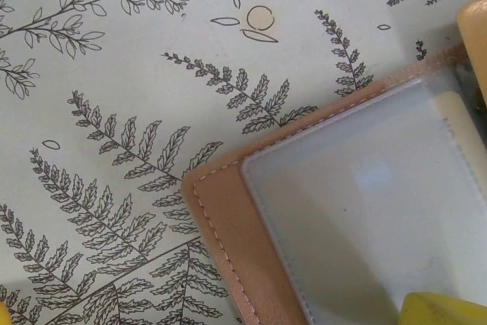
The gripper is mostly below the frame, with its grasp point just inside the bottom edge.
For the TCP to reach the card holder located at [375, 199], what translation is needed in the TCP frame? I need it in cm. Leave out the unit. Count left and up and forward as positive.

-4.5, +2.1, +2.0

